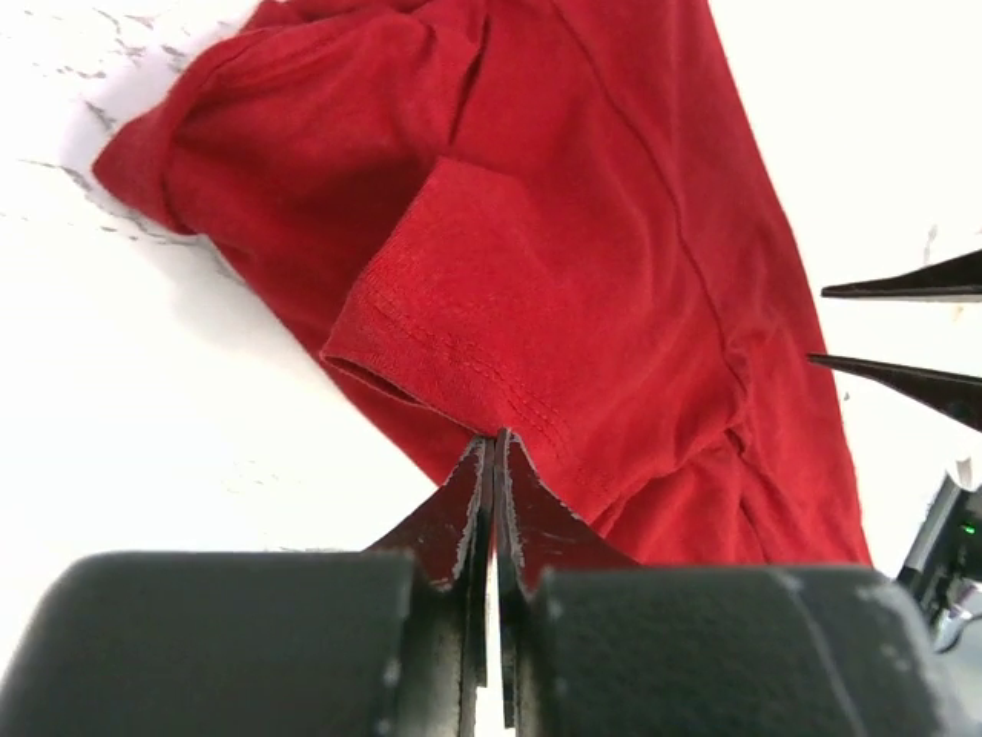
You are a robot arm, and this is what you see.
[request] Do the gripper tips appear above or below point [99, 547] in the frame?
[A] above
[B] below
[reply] [A]
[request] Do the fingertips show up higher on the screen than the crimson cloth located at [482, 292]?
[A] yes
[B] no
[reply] [B]
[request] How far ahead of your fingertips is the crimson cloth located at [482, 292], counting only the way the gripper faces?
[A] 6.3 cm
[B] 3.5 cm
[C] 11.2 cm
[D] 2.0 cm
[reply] [B]
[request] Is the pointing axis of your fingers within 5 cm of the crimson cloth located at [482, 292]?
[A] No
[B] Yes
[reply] [B]
